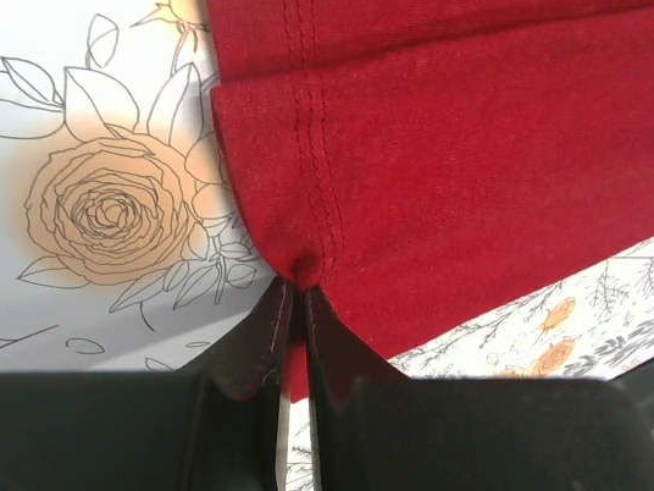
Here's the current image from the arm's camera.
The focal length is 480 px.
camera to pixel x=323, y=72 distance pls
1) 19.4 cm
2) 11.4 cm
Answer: 2) 11.4 cm
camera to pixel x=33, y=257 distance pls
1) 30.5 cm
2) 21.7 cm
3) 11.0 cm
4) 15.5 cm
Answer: 3) 11.0 cm
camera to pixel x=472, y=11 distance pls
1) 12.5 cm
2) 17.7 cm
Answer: 1) 12.5 cm
